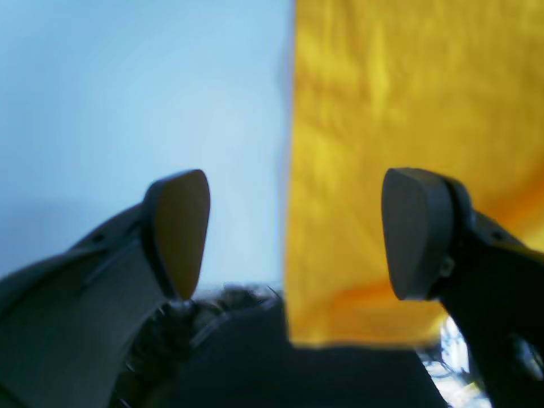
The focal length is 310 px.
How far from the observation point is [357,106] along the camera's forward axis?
0.627 ft

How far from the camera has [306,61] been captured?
194mm

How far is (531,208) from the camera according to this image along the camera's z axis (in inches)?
6.81

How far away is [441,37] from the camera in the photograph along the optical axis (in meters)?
0.180

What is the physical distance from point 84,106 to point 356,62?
0.187 m

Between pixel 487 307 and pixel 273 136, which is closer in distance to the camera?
pixel 487 307

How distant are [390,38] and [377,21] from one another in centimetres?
1.3

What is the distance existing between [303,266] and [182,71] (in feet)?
0.498

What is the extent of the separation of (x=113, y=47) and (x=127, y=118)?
0.049 meters

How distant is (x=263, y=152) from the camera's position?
0.204m

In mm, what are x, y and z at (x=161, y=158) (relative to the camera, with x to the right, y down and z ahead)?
(-74, -31, 217)

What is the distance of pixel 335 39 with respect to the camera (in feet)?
0.624

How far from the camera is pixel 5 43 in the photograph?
0.240 m

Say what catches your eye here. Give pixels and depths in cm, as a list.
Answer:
- T-shirt (446,114): 18.1 cm

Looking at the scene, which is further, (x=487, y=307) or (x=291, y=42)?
(x=291, y=42)

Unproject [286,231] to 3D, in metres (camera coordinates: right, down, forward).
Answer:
(0.010, 0.018, 0.204)

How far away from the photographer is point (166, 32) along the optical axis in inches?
8.38
